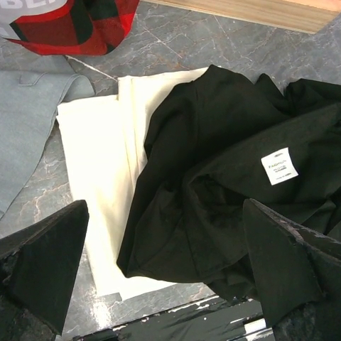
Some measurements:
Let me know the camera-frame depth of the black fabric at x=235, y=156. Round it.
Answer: 27 centimetres
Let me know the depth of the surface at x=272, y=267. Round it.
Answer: 11 centimetres
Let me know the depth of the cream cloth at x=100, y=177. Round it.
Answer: 32 centimetres
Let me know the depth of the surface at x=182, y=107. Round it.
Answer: 29 centimetres
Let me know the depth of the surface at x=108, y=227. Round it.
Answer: 32 centimetres
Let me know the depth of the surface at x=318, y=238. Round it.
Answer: 9 centimetres
